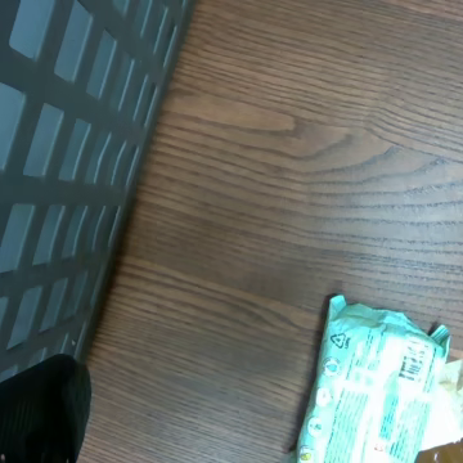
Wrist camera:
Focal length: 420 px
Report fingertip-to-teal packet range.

7.1 inches

